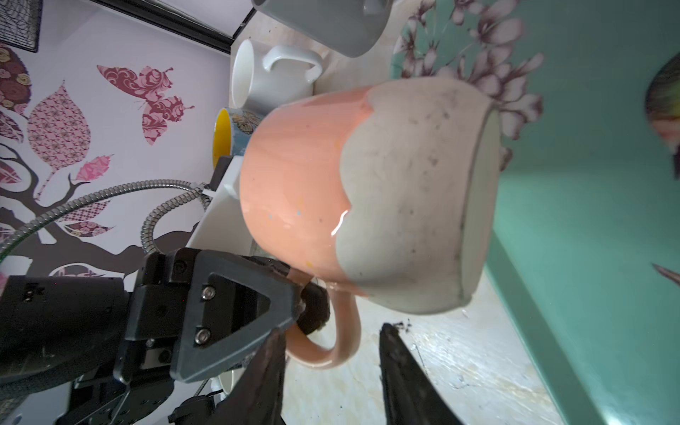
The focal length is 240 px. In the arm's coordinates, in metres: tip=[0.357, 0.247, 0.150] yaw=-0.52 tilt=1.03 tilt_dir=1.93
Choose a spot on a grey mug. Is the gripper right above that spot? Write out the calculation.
Grey mug: at (345, 24)
Where the gripper would land: (343, 332)
Gap right in the picture: about -0.071 m
Gap up in the picture: about 0.218 m
Picture right, in the arm's axes = (cos(yaw), sin(yaw)) = (cos(-0.52), sin(-0.52)) = (0.868, -0.497)
Picture up, in the arm's axes = (-sin(yaw), cos(yaw)) = (0.497, 0.868)
Move = gap right * picture right + gap up * picture up = -0.071 * (0.868, -0.497) + 0.218 * (0.497, 0.868) = (0.047, 0.225) m
Target = tip + move = (0.357, 0.247) + (0.047, 0.225) = (0.404, 0.472) m
Distance to move = sqrt(0.047^2 + 0.225^2) = 0.230 m
Lined up (within 0.02 m)? 0.230 >= 0.02, so no
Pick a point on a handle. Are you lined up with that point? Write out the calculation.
Handle: at (282, 52)
Where the gripper would land: (343, 332)
Gap right in the picture: about -0.147 m
Gap up in the picture: about 0.224 m
Picture right, in the arm's axes = (cos(yaw), sin(yaw)) = (cos(-0.52), sin(-0.52)) = (0.868, -0.497)
Picture up, in the arm's axes = (-sin(yaw), cos(yaw)) = (0.497, 0.868)
Move = gap right * picture right + gap up * picture up = -0.147 * (0.868, -0.497) + 0.224 * (0.497, 0.868) = (-0.016, 0.267) m
Target = tip + move = (0.357, 0.247) + (-0.016, 0.267) = (0.341, 0.514) m
Distance to move = sqrt((-0.016)^2 + 0.267^2) = 0.267 m
Lined up (within 0.02 m)? 0.267 >= 0.02, so no
